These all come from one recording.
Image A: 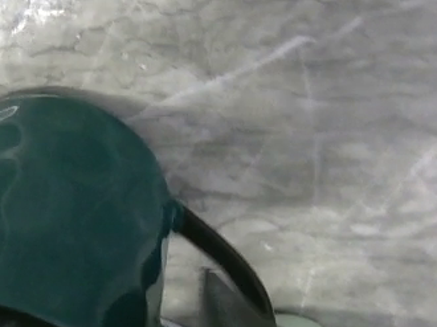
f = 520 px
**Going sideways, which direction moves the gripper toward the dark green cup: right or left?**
Left

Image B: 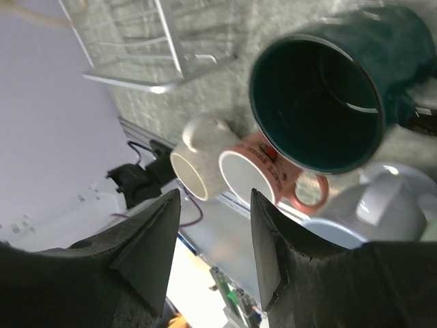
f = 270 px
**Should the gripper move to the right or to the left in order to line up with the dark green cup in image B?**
Right

